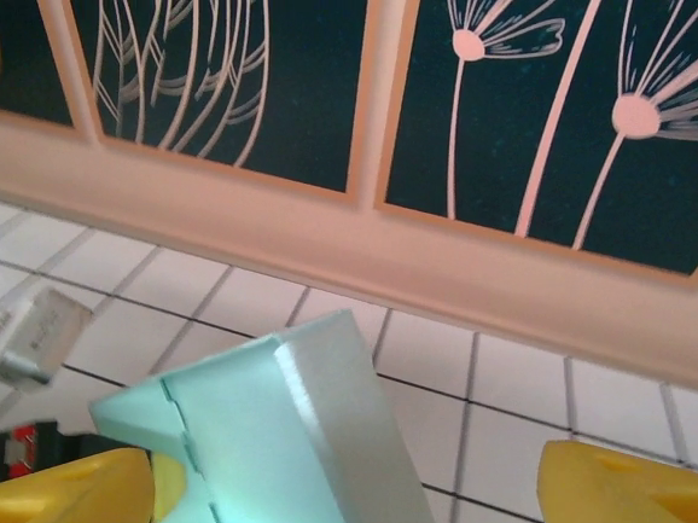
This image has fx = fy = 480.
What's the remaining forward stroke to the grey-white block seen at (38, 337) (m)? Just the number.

0.115

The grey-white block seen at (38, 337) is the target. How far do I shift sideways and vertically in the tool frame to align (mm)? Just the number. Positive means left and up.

[136, -41]

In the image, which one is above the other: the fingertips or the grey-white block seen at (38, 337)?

the grey-white block seen at (38, 337)

